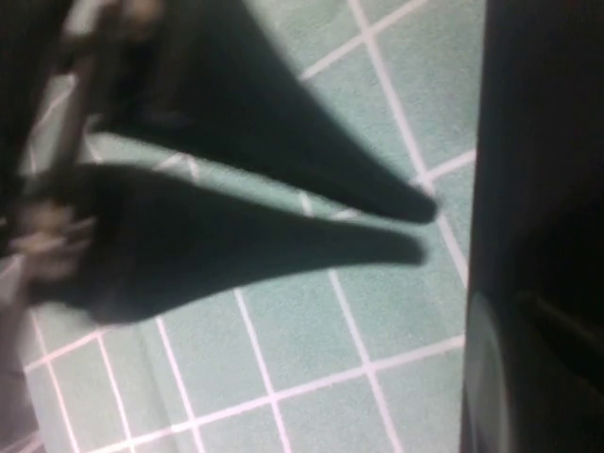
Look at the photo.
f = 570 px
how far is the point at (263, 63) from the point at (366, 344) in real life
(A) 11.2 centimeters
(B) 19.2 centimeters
(A) 11.2 centimeters
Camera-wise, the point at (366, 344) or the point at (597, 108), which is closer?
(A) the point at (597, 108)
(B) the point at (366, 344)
(A) the point at (597, 108)
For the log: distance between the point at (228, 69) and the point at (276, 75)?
1.0 centimeters.
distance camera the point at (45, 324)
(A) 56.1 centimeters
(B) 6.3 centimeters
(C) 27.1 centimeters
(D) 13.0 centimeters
(C) 27.1 centimeters
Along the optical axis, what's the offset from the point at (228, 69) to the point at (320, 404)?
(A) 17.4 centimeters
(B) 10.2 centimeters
(B) 10.2 centimeters
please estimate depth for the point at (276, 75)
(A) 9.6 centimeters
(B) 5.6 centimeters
(A) 9.6 centimeters
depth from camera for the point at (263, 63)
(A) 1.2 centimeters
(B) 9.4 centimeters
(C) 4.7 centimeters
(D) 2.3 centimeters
(B) 9.4 centimeters
